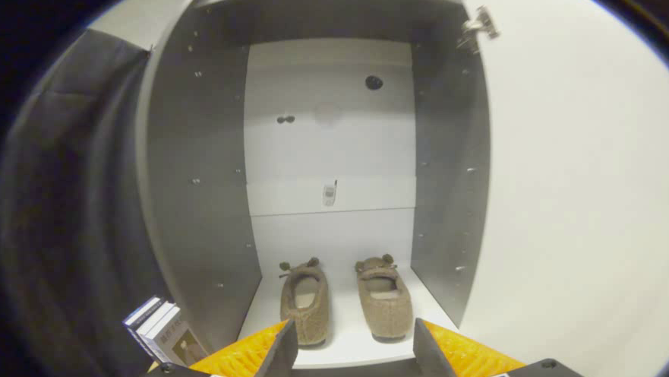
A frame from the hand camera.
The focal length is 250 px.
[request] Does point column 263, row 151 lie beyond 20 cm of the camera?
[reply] yes
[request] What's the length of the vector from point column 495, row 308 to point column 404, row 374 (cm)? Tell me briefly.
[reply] They're about 33.2 cm apart.
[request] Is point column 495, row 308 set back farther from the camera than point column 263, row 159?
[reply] no
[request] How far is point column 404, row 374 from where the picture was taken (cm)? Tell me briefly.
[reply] Estimated at 36.3 cm.
